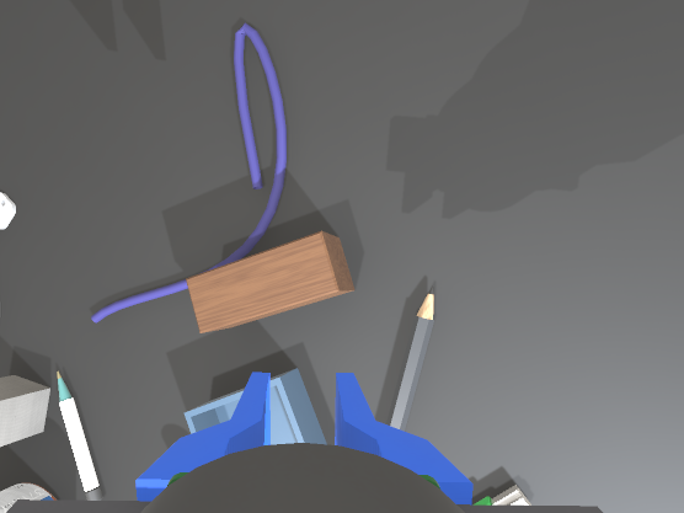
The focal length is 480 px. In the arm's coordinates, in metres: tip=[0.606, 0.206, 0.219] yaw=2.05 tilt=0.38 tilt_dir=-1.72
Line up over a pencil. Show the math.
Pencil: at (412, 364)
Going straight down, the gripper lands at: (385, 345)
Gap right in the image ~ 0.015 m
Gap up in the image ~ -0.008 m
Image right, in the arm's axes = (cos(yaw), sin(yaw)) = (cos(2.05), sin(2.05)) = (-0.461, 0.887)
Image up, in the arm's axes = (-sin(yaw), cos(yaw)) = (-0.887, -0.461)
Move = gap right * image right + gap up * image up = 0.015 * (-0.461, 0.887) + (-0.008) * (-0.887, -0.461) = (0.000, 0.017) m
Goal = tip + move = (0.606, 0.206) + (0.000, 0.017) = (0.606, 0.223) m
Distance to move = sqrt(0.000**2 + 0.017**2) = 0.017 m
Lined up before moving (within 0.02 m)? 0.017 < 0.02, so yes
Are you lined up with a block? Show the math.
Block: at (270, 282)
Going straight down, the gripper lands at: (385, 345)
Gap right in the image ~ -0.054 m
Gap up in the image ~ 0.035 m
Image right, in the arm's axes = (cos(yaw), sin(yaw)) = (cos(2.05), sin(2.05)) = (-0.461, 0.887)
Image up, in the arm's axes = (-sin(yaw), cos(yaw)) = (-0.887, -0.461)
Move = gap right * image right + gap up * image up = -0.054 * (-0.461, 0.887) + 0.035 * (-0.887, -0.461) = (-0.006, -0.064) m
Goal = tip + move = (0.606, 0.206) + (-0.006, -0.064) = (0.600, 0.142) m
Distance to move = sqrt((-0.006)**2 + (-0.064)**2) = 0.064 m
Lined up (within 0.02 m)? 0.064 >= 0.02, so no
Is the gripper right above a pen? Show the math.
Pen: at (79, 443)
Going straight down, the gripper lands at: (385, 345)
Gap right in the image ~ -0.209 m
Gap up in the image ~ -0.076 m
Image right, in the arm's axes = (cos(yaw), sin(yaw)) = (cos(2.05), sin(2.05)) = (-0.461, 0.887)
Image up, in the arm's axes = (-sin(yaw), cos(yaw)) = (-0.887, -0.461)
Move = gap right * image right + gap up * image up = -0.209 * (-0.461, 0.887) + (-0.076) * (-0.887, -0.461) = (0.164, -0.150) m
Goal = tip + move = (0.606, 0.206) + (0.164, -0.150) = (0.770, 0.056) m
Distance to move = sqrt(0.164**2 + (-0.150)**2) = 0.222 m
Lined up (within 0.02 m)? 0.222 >= 0.02, so no
